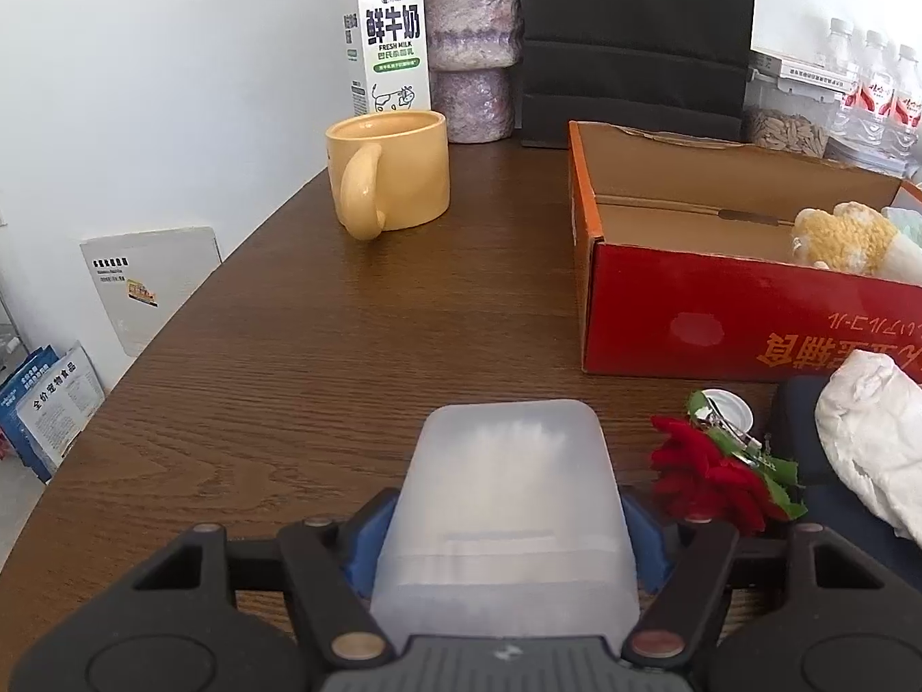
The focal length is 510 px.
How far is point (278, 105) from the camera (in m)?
0.642
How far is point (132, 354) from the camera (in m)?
1.014
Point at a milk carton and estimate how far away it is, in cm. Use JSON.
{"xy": [386, 37], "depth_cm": 43.4}
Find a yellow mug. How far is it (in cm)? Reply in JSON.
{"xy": [390, 177], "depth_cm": 34.3}
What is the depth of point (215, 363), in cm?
25.5
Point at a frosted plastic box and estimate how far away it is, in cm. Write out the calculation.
Pixel: (505, 502)
Opposite edges: (391, 523), (627, 526)
Size in pixels = sqrt((627 - 391)^2 + (526 - 523)^2) = 236 px
True size ≈ 5.2 cm
Distance = focal length * true size / size in pixels = 510 * 5.2 / 236 = 11.2 cm
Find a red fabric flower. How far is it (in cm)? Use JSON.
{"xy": [710, 482], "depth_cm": 15.1}
